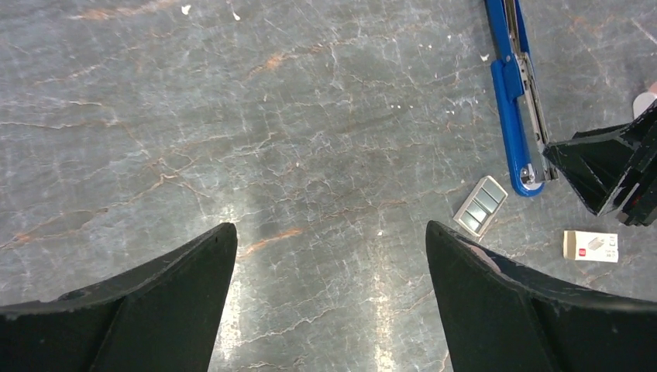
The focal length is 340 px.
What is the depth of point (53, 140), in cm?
29.3
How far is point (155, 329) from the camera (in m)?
0.081
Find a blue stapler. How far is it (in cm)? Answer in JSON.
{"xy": [532, 170], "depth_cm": 35.3}
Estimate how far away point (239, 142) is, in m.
0.319
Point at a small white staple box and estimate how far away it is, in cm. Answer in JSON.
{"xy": [587, 246], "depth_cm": 35.6}
